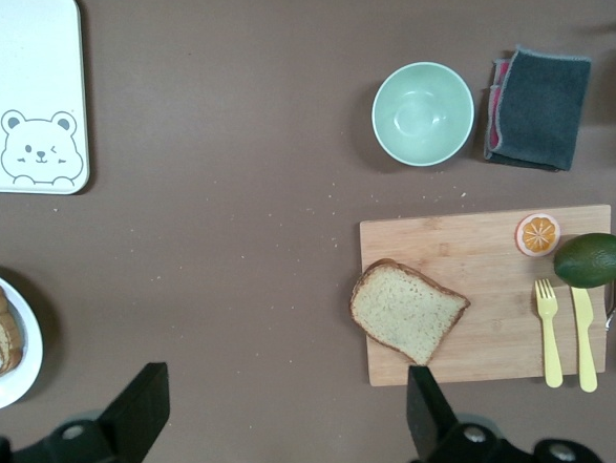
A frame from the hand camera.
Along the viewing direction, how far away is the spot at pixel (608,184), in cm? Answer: Close to 52.3 cm.
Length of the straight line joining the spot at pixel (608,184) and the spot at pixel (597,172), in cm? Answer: 2.2 cm or so.
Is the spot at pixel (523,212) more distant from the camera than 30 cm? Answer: Yes.
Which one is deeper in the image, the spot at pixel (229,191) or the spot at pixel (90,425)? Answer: The spot at pixel (229,191) is further away.
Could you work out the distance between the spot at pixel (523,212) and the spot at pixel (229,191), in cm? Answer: About 39.3 cm.
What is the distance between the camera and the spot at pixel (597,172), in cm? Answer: It's roughly 52.2 cm from the lens.
